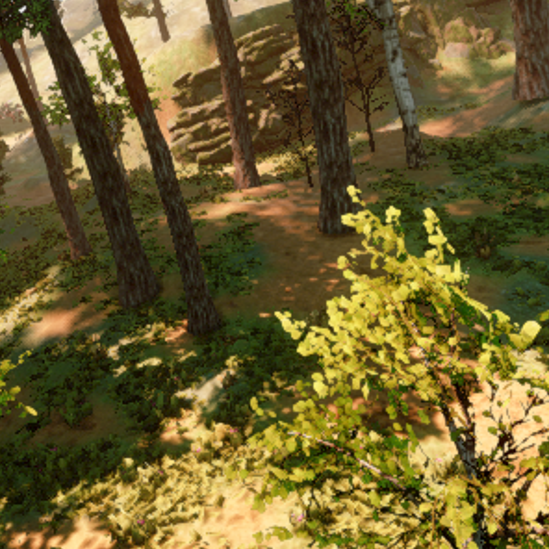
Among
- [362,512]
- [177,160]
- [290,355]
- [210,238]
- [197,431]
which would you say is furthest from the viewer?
[177,160]

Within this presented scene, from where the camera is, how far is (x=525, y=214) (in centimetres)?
1938

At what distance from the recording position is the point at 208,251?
19.9m

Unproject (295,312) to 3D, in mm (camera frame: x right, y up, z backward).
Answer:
(419, -965, -16222)

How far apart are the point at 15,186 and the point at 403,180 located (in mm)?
26928

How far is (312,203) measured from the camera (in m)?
23.4

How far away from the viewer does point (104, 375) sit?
48.7 feet

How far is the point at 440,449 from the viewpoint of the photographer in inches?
433

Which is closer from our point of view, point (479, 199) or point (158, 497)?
point (158, 497)

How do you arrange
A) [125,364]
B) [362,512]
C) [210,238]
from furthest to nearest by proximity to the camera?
[210,238] → [125,364] → [362,512]

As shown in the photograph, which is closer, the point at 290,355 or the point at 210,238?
the point at 290,355

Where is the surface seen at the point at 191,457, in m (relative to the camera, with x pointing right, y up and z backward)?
(-1.65, -3.46, -11.44)

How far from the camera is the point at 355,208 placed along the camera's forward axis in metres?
19.9

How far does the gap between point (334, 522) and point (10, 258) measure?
21652 millimetres

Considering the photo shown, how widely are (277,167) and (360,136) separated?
177 inches

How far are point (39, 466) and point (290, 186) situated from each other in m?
18.0

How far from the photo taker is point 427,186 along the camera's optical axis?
22726mm

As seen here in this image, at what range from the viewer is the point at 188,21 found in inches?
2325

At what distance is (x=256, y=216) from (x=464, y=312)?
18186 millimetres

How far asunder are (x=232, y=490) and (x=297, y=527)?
147 centimetres

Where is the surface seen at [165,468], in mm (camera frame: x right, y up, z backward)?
(-2117, -3634, -11245)

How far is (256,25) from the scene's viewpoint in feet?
129
